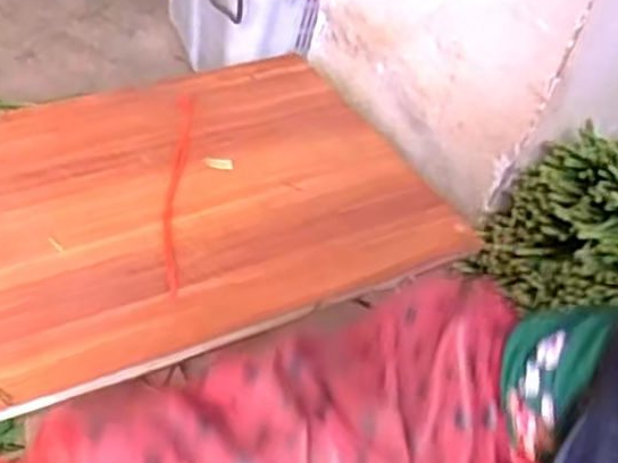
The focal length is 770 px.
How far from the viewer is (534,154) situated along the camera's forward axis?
92.1cm

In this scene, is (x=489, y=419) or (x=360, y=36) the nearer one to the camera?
(x=489, y=419)

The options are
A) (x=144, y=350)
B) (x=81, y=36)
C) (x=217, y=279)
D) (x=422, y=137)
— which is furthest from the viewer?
(x=81, y=36)

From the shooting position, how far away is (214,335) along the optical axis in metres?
0.699

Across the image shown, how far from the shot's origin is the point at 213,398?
0.309m

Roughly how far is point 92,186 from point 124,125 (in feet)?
0.345

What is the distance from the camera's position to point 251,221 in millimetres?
801

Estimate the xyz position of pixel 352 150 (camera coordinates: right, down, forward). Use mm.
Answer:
(47, -94, 909)

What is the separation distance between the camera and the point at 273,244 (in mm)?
786

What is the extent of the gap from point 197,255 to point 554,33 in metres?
0.425

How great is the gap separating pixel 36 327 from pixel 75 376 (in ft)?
0.220

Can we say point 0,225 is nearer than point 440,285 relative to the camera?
No

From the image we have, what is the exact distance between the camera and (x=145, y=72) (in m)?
1.465

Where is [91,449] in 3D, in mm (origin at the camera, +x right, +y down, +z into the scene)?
(-78, 79, 268)

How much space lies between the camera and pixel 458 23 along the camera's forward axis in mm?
945

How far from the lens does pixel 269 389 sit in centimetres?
30.4

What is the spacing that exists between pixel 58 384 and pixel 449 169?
1.905ft

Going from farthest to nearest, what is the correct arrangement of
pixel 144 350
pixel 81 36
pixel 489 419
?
pixel 81 36 > pixel 144 350 > pixel 489 419

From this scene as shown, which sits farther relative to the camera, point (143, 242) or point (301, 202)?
point (301, 202)

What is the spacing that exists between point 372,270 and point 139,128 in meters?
0.304

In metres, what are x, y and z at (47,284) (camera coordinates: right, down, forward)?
(-0.246, 0.050, 0.692)

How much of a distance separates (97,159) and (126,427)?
1.884ft

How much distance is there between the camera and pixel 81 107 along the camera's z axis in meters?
0.872
